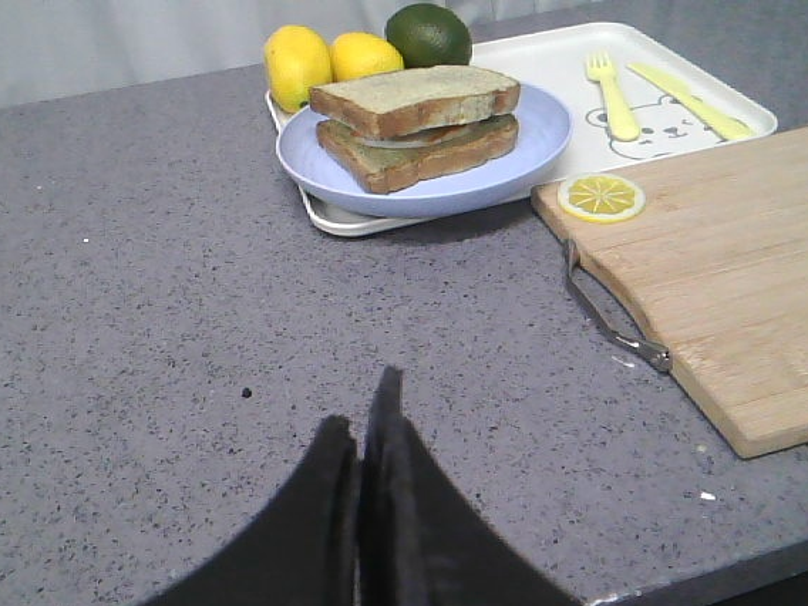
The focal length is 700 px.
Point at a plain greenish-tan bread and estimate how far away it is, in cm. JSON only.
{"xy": [413, 98], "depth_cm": 48.6}
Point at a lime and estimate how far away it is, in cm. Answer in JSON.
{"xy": [428, 32], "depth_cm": 63.1}
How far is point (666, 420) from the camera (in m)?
0.354
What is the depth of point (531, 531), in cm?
31.6
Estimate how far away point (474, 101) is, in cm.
49.0
